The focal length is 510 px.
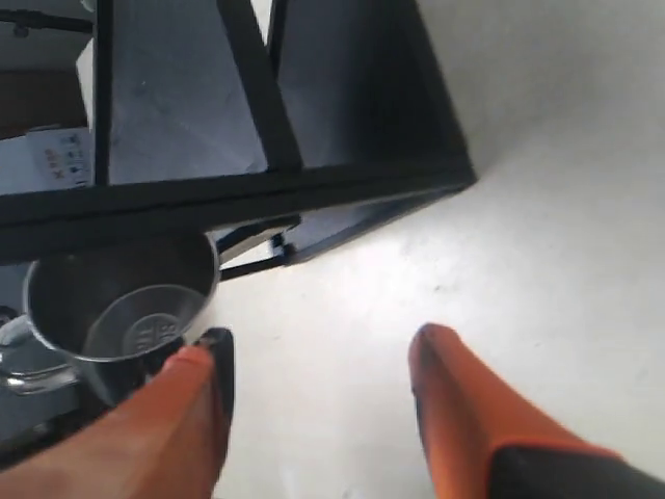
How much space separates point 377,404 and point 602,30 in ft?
1.12

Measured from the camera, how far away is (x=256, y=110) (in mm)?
259

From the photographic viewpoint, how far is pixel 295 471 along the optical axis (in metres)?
0.56

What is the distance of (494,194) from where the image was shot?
363 mm

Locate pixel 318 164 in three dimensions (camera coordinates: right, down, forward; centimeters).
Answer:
(-1.2, -5.9, 47.5)

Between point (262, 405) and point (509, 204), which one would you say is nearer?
point (509, 204)

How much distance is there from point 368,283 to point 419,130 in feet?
0.49

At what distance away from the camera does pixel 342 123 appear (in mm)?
444

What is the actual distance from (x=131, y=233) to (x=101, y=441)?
5.62 inches

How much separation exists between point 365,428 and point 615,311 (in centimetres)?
25.5

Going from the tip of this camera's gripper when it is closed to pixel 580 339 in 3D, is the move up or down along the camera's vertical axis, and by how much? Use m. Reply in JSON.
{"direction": "down", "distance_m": 0.040}

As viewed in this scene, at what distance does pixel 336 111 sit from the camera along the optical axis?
1.465 feet

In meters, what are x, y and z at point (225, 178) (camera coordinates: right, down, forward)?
(-0.047, -0.022, 0.230)

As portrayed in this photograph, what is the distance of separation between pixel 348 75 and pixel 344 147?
0.06m

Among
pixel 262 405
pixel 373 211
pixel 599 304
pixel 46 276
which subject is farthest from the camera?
pixel 262 405

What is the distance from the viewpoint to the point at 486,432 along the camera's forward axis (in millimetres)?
77

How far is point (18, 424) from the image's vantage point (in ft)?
5.04

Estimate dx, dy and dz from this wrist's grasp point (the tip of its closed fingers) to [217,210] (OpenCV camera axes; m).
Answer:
(-0.049, -0.040, 0.104)

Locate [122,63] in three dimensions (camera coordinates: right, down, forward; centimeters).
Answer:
(-15.2, -11.9, 37.6)

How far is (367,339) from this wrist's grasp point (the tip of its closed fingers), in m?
0.35

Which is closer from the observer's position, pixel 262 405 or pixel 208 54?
pixel 208 54

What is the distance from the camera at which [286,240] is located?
1.667 ft

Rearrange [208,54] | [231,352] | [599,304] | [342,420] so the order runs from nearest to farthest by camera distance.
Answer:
[231,352]
[208,54]
[599,304]
[342,420]

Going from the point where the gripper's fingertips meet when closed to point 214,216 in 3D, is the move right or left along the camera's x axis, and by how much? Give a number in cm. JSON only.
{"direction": "left", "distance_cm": 5.0}

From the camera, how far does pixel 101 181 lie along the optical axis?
0.42 m

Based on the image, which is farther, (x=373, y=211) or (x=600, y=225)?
(x=373, y=211)

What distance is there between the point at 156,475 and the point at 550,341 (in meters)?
0.33
